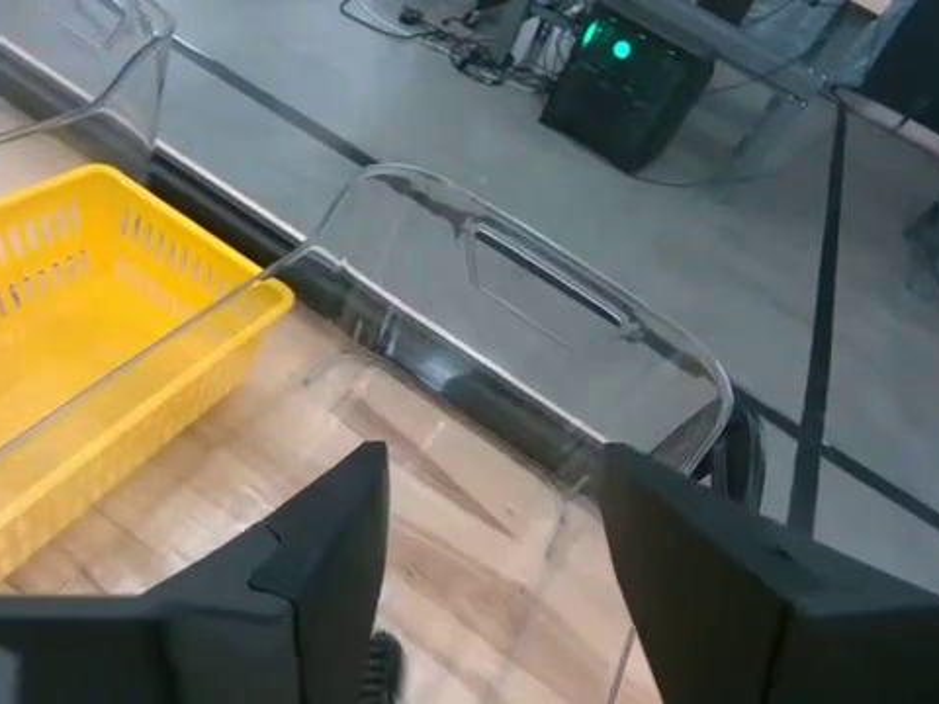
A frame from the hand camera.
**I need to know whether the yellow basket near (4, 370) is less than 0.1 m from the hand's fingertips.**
no

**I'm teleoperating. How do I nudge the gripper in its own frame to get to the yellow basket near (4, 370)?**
0.185 m to the left; 0.040 m down; 0.141 m forward

